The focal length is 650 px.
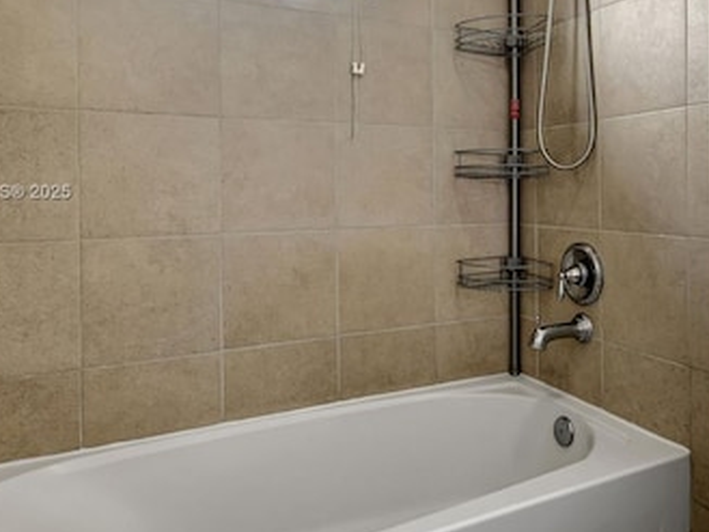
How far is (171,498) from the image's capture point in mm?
1829

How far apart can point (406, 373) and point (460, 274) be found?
1.16 feet

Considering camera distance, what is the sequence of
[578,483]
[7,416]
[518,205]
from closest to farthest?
[578,483]
[7,416]
[518,205]

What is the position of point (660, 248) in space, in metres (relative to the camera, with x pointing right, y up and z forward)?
(0.77, 0.04, 1.52)

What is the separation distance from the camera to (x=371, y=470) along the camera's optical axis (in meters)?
1.97

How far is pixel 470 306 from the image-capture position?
214 centimetres

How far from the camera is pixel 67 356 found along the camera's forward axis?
5.89 feet

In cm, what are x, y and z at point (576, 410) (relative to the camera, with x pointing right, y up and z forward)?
(64, -42, 183)

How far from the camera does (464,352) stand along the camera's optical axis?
7.05ft

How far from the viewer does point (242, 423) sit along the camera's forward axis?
1.94 m

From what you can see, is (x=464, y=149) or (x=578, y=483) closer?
(x=578, y=483)

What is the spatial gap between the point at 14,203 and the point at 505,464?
4.85 feet

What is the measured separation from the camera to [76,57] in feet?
5.59

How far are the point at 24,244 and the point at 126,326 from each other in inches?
11.9

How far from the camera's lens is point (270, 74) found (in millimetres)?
1840

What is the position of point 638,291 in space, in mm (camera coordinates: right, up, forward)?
(747, -73, 1614)

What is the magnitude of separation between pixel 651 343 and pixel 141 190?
137cm

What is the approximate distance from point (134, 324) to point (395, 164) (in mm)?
823

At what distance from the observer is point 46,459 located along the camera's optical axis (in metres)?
1.81

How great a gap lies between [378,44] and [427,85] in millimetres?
199

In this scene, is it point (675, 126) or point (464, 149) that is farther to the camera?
point (464, 149)

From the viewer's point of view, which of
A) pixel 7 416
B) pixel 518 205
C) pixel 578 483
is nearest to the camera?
pixel 578 483
